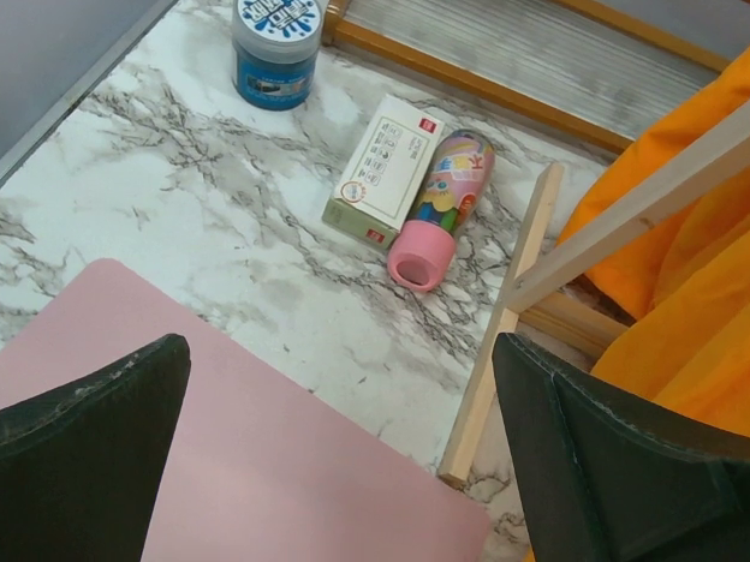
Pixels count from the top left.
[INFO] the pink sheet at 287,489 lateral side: left
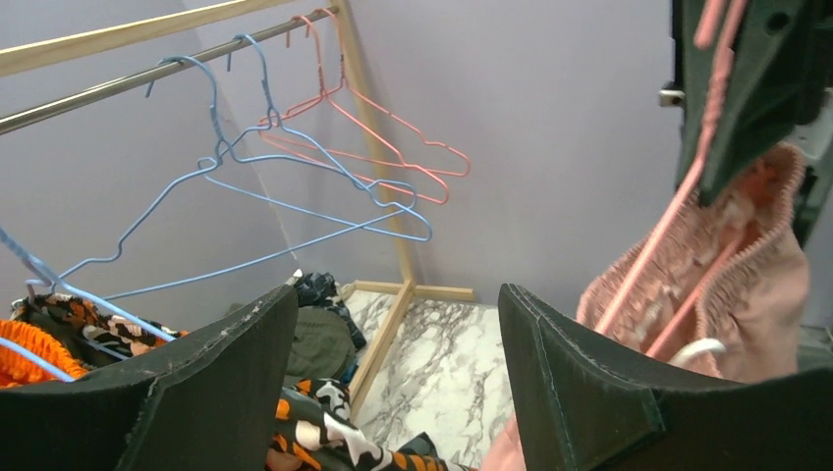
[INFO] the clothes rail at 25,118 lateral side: left
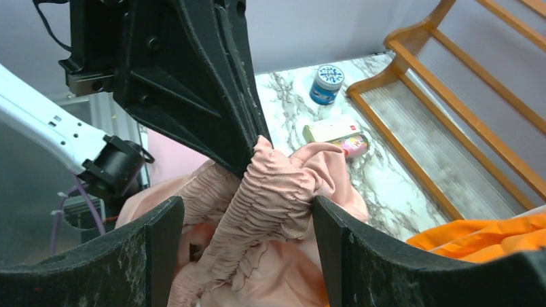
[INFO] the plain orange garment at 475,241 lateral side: right
